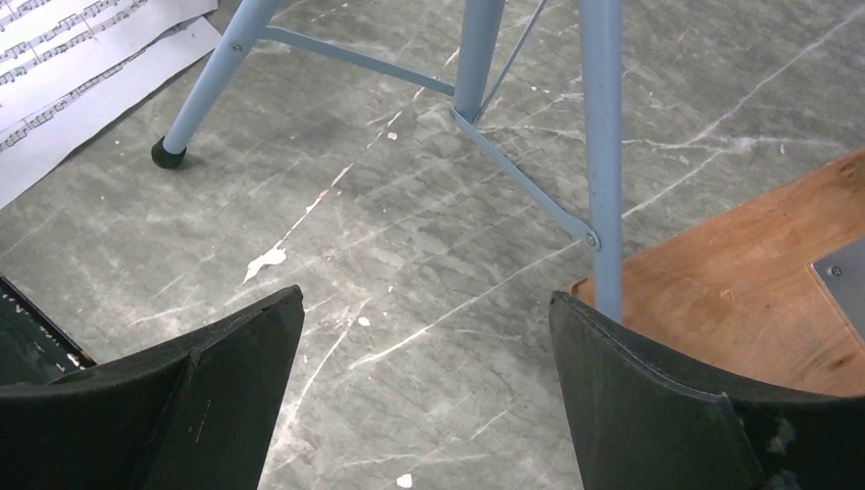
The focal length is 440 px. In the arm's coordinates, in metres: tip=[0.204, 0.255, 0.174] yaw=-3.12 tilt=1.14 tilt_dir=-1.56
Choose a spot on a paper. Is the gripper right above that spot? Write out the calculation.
Paper: at (67, 121)
Going straight down, the gripper lands at: (431, 333)
Error right in the picture ≈ -0.278 m
Error up in the picture ≈ 0.157 m
Picture right, in the arm's axes = (cos(yaw), sin(yaw)) = (cos(-3.12), sin(-3.12)) = (-1.000, -0.022)
Picture up, in the arm's axes = (-sin(yaw), cos(yaw)) = (0.022, -1.000)
Move = error right × picture right + error up × picture up = -0.278 × (-1.000, -0.022) + 0.157 × (0.022, -1.000) = (0.281, -0.151) m
Goal = tip + move = (0.204, 0.255) + (0.281, -0.151) = (0.485, 0.104) m
Distance to move = √(0.281² + (-0.151)²) = 0.319 m
Lined up (within 0.02 m)? 0.319 ≥ 0.02, so no
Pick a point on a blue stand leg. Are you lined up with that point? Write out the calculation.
Blue stand leg: at (608, 150)
Going straight down, the gripper lands at: (431, 333)
Error right in the picture ≈ 0.071 m
Error up in the picture ≈ 0.058 m
Picture right, in the arm's axes = (cos(yaw), sin(yaw)) = (cos(-3.12), sin(-3.12)) = (-1.000, -0.022)
Picture up, in the arm's axes = (-sin(yaw), cos(yaw)) = (0.022, -1.000)
Move = error right × picture right + error up × picture up = 0.071 × (-1.000, -0.022) + 0.058 × (0.022, -1.000) = (-0.070, -0.060) m
Goal = tip + move = (0.204, 0.255) + (-0.070, -0.060) = (0.134, 0.195) m
Distance to move = √((-0.070)² + (-0.060)²) = 0.092 m
Lined up (within 0.02 m)? 0.092 ≥ 0.02, so no
